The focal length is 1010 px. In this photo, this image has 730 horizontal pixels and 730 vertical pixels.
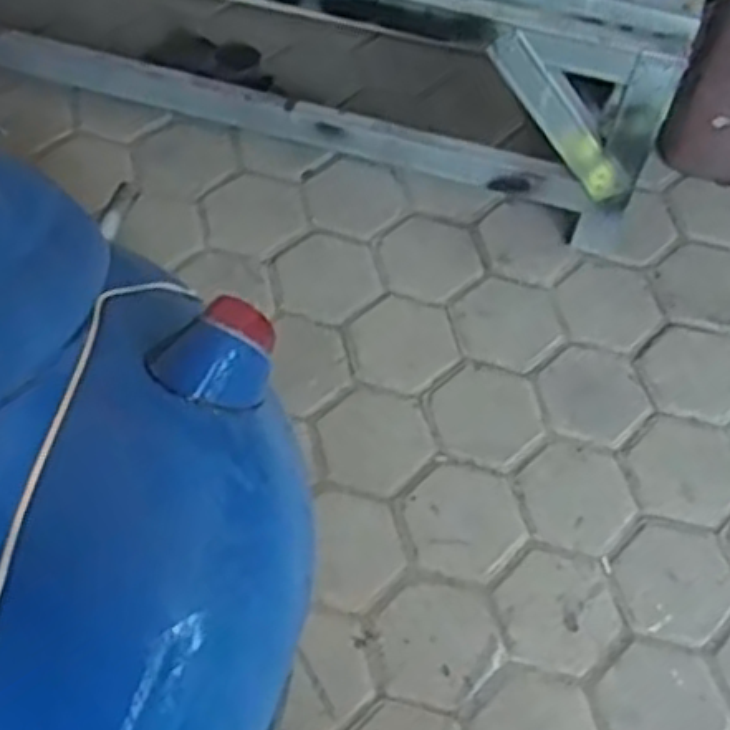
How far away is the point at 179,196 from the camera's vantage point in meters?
1.909

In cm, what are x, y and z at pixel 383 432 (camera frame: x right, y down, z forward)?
(2.9, 11.4, 167.5)

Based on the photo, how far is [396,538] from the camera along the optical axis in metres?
1.579

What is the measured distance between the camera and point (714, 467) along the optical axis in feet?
5.488

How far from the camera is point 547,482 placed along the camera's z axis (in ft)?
5.435

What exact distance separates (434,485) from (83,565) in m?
0.819

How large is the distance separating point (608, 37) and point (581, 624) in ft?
2.908

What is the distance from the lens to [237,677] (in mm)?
960

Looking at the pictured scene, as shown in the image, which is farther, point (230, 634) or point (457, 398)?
point (457, 398)

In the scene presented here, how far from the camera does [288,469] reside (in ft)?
3.835

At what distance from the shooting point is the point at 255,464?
112.4 centimetres

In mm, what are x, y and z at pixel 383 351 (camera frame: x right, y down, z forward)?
(31, -22, 1790)

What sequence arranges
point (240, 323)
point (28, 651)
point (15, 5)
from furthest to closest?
1. point (15, 5)
2. point (240, 323)
3. point (28, 651)

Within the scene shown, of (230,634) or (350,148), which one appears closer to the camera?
(230,634)

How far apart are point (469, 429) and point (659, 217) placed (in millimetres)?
574

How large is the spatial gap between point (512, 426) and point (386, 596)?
38.6 centimetres

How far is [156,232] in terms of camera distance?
6.093 ft

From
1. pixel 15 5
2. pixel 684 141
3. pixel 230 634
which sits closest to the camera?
pixel 230 634

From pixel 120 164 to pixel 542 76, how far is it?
2.922 feet

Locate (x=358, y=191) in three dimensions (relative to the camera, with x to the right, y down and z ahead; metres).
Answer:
(-0.014, -0.330, 1.935)

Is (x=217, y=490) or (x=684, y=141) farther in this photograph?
(x=684, y=141)

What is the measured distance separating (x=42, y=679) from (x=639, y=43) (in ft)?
4.026

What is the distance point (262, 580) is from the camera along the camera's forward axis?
3.417ft
